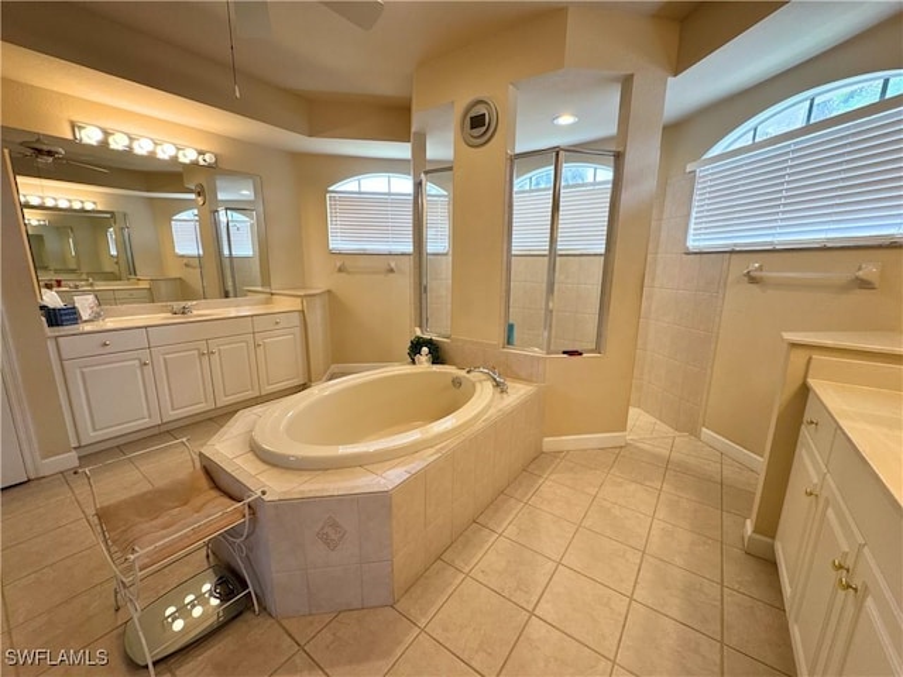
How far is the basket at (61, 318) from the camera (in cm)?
219.1
